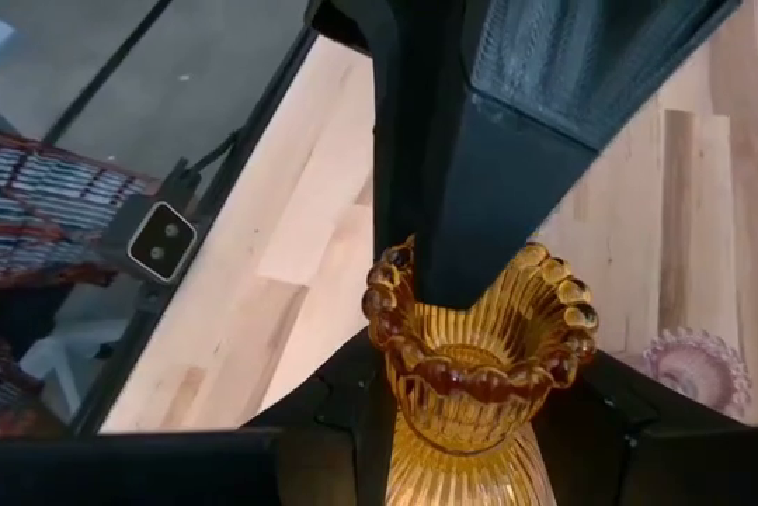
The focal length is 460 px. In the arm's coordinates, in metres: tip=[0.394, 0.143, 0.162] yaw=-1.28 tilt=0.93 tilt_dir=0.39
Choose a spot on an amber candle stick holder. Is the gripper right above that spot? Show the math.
Amber candle stick holder: at (536, 329)
Where the gripper would land: (466, 334)
Offset right in the picture ~ 0.014 m
Offset up in the picture ~ -0.007 m
Picture right, in the arm's axes = (cos(yaw), sin(yaw)) = (cos(-1.28), sin(-1.28)) = (0.287, -0.958)
Picture up, in the arm's axes = (-sin(yaw), cos(yaw)) = (0.958, 0.287)
Move = offset right * picture right + offset up * picture up = 0.014 * (0.287, -0.958) + (-0.007) * (0.958, 0.287) = (-0.003, -0.015) m
Target = tip + move = (0.394, 0.143) + (-0.003, -0.015) = (0.391, 0.128) m
Length of the move = sqrt((-0.003)**2 + (-0.015)**2) = 0.015 m
Lined up (within 0.02 m)? 0.015 < 0.02, so yes
